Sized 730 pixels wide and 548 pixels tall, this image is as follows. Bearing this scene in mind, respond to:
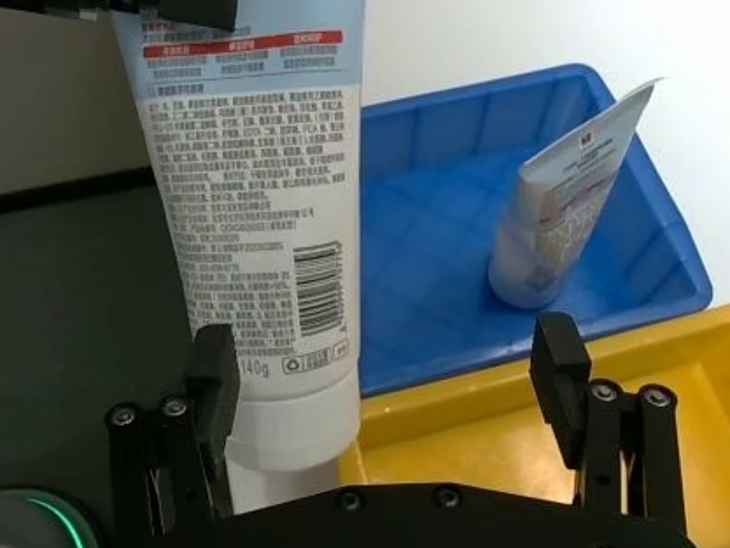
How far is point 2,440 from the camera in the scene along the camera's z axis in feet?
3.831

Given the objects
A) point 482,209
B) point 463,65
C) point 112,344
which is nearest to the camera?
point 482,209

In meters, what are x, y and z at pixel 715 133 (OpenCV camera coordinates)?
(0.262, -0.105, 0.514)

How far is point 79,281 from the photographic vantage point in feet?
4.250

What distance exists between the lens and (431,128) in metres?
0.445

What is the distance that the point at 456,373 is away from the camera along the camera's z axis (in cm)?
35.3

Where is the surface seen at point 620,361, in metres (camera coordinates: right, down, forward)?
(0.135, 0.047, 0.366)

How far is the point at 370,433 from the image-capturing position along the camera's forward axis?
0.365m

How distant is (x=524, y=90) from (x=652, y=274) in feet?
0.450

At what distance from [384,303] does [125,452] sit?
0.303 m

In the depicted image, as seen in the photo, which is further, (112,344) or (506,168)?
(112,344)

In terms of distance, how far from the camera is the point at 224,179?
19.1cm

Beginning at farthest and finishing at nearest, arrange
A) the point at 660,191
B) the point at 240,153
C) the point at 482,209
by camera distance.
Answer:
the point at 482,209
the point at 660,191
the point at 240,153

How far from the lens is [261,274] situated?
205mm

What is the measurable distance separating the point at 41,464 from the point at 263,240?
3.686 feet

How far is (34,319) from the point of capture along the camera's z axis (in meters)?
1.267

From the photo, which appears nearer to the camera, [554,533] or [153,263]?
[554,533]

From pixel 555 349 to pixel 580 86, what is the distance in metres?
0.315

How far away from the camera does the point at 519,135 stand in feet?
1.536

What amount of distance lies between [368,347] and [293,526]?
308 mm

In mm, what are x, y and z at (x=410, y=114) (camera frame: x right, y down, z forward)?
(28, -100, 432)

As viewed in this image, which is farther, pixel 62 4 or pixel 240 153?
pixel 240 153

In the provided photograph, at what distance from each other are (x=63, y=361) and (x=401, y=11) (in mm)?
942
